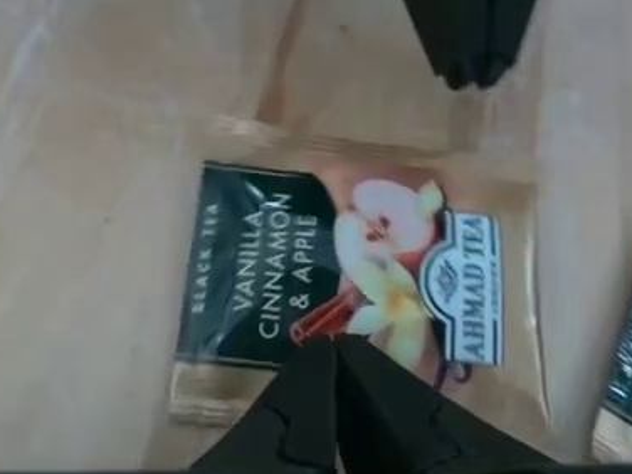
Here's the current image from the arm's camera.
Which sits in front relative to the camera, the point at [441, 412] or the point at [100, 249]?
the point at [441, 412]
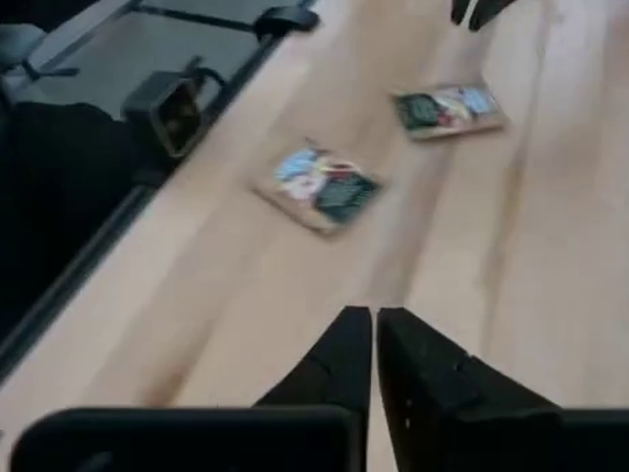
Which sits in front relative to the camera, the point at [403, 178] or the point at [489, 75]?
the point at [403, 178]
